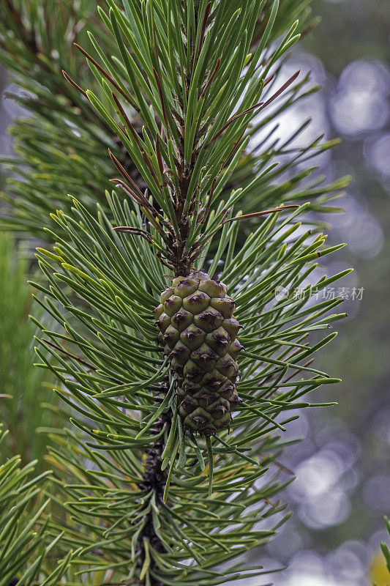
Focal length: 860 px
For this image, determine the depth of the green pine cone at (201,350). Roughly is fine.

0.25 m

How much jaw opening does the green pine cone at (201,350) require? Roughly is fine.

0.02 m

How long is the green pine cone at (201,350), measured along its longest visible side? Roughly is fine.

0.05 m

